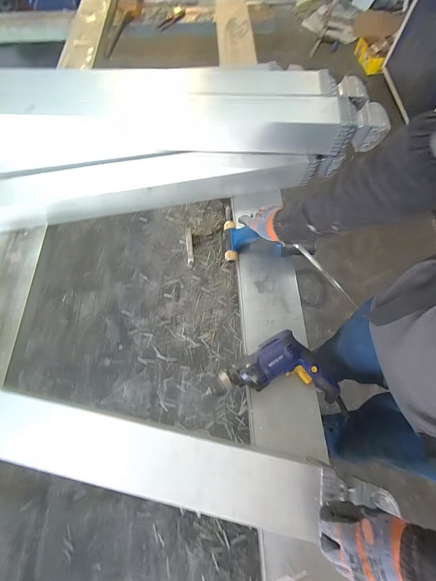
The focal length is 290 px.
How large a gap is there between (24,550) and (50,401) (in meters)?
0.934

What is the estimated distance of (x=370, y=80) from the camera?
193.9 centimetres

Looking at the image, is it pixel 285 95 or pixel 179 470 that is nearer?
pixel 179 470

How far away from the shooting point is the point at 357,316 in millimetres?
690

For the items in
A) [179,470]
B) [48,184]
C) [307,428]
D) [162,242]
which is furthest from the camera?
[162,242]

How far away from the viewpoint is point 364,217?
0.459m

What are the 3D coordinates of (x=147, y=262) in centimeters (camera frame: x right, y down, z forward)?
(-36.1, -15.5, 146.8)

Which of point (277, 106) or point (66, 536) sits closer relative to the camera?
point (277, 106)

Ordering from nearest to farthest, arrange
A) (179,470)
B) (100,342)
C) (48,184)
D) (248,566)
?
1. (179,470)
2. (48,184)
3. (248,566)
4. (100,342)

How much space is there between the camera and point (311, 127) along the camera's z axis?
697 mm

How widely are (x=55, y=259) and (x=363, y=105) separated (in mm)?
1406

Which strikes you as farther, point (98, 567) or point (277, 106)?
point (98, 567)

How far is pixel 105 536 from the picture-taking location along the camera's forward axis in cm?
112.4

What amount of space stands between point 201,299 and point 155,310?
221 mm

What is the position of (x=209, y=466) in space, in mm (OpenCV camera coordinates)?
(-16, 295, 535)

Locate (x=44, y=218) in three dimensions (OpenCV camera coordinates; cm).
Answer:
(-49.5, -21.0, 79.5)

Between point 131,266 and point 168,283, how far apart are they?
0.708 ft

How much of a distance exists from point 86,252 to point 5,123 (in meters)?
0.793

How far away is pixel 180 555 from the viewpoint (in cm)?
108.4

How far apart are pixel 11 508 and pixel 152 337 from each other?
769 millimetres

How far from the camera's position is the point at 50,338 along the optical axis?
4.501 feet

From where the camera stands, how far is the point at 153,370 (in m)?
1.298

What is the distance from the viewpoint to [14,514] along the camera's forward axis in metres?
1.127
